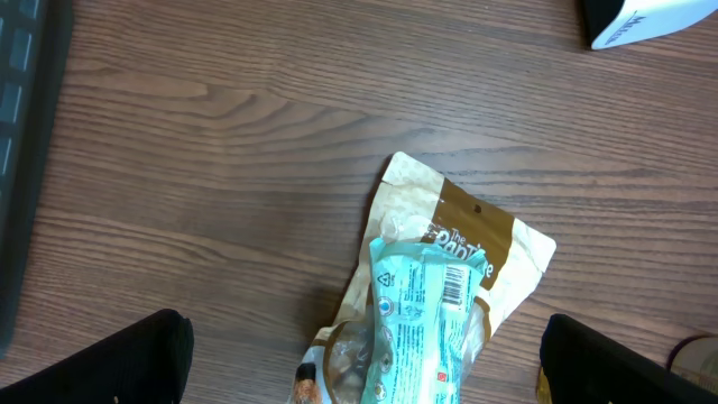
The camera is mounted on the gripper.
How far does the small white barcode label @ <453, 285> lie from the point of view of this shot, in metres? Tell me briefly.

Along the camera's viewing axis, the small white barcode label @ <453, 285> is 0.242 metres out.

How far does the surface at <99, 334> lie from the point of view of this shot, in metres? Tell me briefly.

Along the camera's viewing axis, the surface at <99, 334> is 0.298 metres out.

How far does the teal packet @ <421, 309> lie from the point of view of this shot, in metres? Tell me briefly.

Along the camera's viewing axis, the teal packet @ <421, 309> is 0.239 metres out.

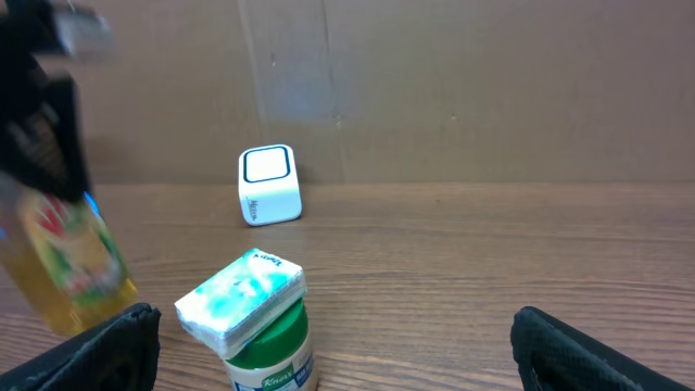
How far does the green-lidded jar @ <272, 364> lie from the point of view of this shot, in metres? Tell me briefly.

Along the camera's viewing axis, the green-lidded jar @ <272, 364> is 0.233 metres out.

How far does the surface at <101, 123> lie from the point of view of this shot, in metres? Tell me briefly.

Along the camera's viewing axis, the surface at <101, 123> is 0.747 metres out.

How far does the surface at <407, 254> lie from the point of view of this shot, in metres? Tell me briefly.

Along the camera's viewing axis, the surface at <407, 254> is 0.432 metres out.

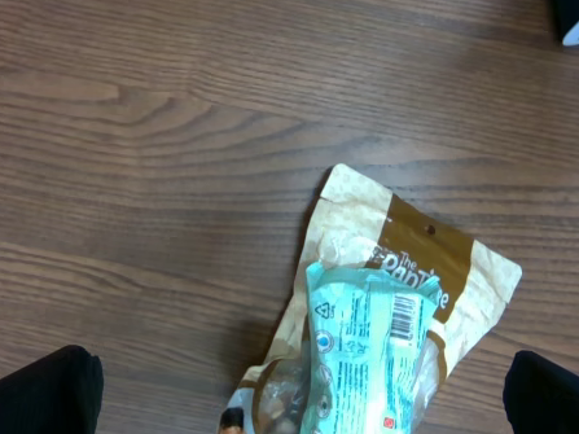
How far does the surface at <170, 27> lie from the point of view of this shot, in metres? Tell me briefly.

Along the camera's viewing axis, the surface at <170, 27> is 0.299 metres out.

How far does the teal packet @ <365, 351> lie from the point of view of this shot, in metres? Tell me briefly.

Along the camera's viewing axis, the teal packet @ <365, 351> is 0.237 metres out.

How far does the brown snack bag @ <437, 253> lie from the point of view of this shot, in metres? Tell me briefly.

Along the camera's viewing axis, the brown snack bag @ <437, 253> is 0.270 metres out.

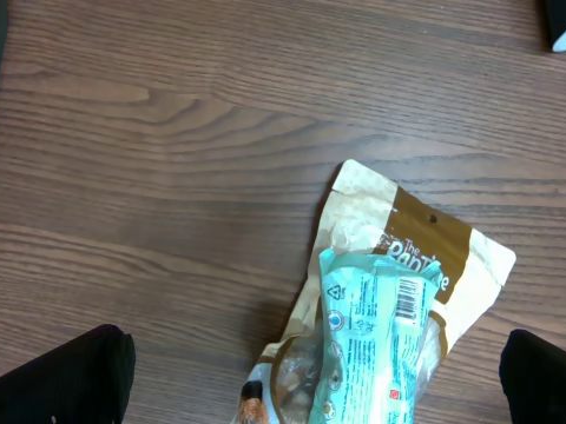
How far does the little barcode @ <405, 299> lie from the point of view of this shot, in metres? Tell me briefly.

Along the camera's viewing axis, the little barcode @ <405, 299> is 0.237 metres out.

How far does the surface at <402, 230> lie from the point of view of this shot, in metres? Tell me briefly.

Along the camera's viewing axis, the surface at <402, 230> is 0.259 metres out.

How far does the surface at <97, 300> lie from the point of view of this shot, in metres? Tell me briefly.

Along the camera's viewing axis, the surface at <97, 300> is 0.309 metres out.

